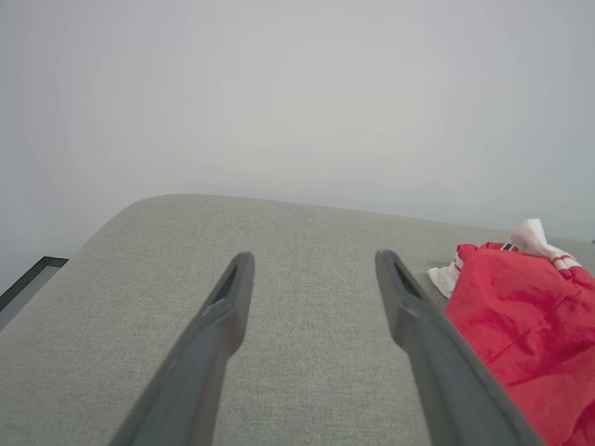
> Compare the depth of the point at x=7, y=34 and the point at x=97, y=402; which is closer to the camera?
the point at x=97, y=402
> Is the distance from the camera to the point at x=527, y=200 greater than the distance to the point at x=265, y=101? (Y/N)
Y
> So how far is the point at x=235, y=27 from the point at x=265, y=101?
roughly 0.119 m
